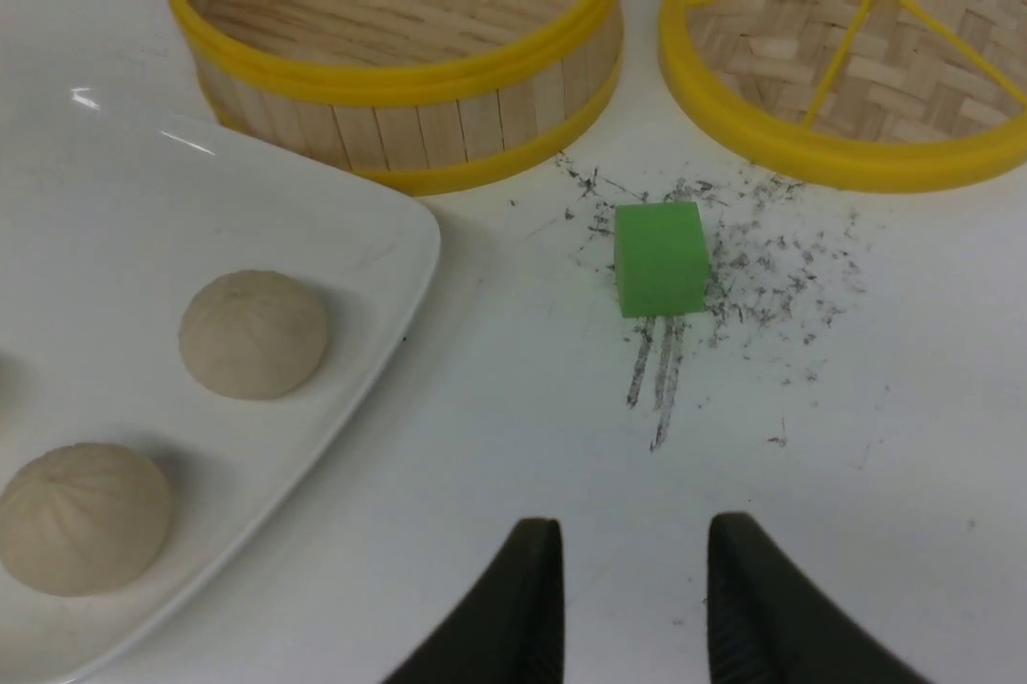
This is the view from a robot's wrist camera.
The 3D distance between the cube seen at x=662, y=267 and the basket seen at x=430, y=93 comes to 12.5 centimeters.
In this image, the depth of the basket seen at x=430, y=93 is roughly 36.7 centimeters.
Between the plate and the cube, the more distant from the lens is the plate.
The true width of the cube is 3.7 centimeters.
